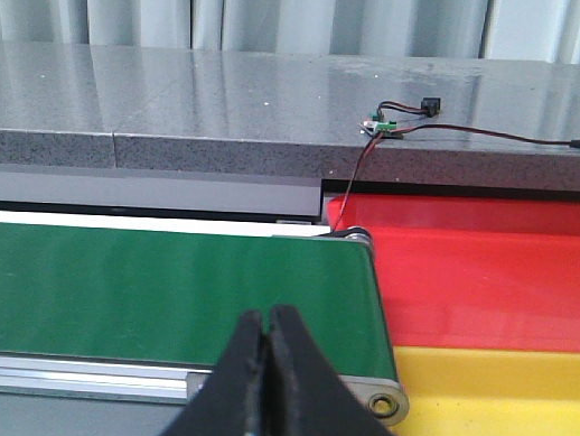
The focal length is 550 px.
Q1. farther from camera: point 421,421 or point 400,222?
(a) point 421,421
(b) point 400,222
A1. b

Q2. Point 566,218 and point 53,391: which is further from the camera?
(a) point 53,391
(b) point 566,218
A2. b

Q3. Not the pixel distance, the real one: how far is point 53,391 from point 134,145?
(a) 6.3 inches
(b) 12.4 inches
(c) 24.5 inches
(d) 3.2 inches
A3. b

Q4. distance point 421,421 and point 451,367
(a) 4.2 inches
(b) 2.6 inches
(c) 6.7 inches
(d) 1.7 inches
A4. d

